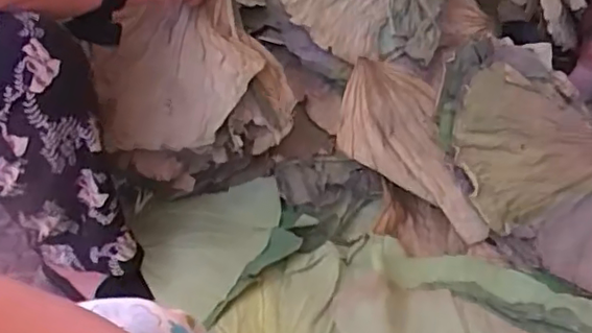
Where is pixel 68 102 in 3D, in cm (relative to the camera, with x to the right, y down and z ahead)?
(-24.6, -7.0, 71.9)

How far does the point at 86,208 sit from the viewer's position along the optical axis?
0.862 m

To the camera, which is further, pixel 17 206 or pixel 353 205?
pixel 353 205

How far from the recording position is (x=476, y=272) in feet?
2.798

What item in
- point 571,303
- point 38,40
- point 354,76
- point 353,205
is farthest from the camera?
point 353,205

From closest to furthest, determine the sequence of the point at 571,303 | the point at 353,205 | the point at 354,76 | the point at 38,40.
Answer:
1. the point at 38,40
2. the point at 571,303
3. the point at 354,76
4. the point at 353,205

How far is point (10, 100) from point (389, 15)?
589 mm

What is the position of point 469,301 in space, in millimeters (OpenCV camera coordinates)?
(232, 180, 843)

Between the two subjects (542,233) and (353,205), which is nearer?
(542,233)

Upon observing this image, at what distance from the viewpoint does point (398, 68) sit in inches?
38.48

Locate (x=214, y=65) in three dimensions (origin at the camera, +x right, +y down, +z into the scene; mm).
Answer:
(-113, -143, 905)

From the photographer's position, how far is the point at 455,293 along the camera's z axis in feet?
2.758

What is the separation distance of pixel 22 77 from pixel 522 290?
657 millimetres

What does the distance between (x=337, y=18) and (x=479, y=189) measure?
1.205 feet

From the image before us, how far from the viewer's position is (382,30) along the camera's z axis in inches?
39.45

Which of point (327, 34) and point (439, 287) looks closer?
point (439, 287)

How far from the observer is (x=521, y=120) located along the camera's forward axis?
0.949 meters

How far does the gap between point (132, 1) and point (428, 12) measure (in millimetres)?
486

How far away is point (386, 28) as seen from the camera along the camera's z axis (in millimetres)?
1004

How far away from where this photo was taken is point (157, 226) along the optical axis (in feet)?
3.270

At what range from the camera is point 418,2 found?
1.058 metres

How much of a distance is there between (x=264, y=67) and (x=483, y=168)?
350 millimetres

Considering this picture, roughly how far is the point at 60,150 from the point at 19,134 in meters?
0.049
